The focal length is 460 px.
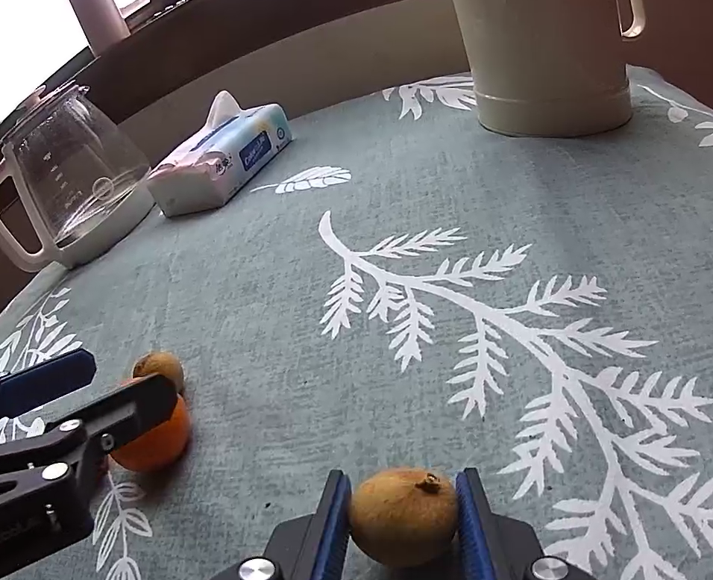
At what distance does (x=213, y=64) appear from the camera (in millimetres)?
567

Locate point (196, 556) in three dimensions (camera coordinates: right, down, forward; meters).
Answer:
(-0.060, 0.091, 0.136)

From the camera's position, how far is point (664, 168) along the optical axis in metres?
0.215

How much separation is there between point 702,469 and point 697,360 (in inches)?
1.66

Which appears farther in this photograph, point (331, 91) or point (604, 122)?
point (331, 91)

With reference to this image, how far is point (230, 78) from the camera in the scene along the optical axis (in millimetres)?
577

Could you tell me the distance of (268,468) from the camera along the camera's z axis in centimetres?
15.7

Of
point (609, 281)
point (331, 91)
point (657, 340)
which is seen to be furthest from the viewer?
point (331, 91)

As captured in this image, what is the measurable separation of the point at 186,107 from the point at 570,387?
64.2 cm

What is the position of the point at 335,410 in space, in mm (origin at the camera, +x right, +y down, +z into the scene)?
(-8, 44, 165)

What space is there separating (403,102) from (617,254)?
314mm

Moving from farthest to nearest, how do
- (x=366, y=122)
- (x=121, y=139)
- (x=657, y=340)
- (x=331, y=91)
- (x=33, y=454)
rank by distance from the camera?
(x=331, y=91), (x=121, y=139), (x=366, y=122), (x=657, y=340), (x=33, y=454)

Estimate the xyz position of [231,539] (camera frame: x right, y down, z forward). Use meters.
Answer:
(-0.045, 0.083, 0.137)

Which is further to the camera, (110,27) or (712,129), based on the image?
(110,27)

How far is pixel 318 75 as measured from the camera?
56.8 centimetres

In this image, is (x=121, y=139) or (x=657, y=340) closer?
(x=657, y=340)

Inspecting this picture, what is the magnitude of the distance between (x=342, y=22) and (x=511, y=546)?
60.2 centimetres

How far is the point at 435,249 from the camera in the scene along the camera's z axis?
0.219 m

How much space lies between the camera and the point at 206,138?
40.5 centimetres

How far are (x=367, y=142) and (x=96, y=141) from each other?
303 mm

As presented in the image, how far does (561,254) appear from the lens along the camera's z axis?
18.7 cm

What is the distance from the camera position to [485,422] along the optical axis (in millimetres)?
139

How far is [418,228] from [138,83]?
1.890 ft
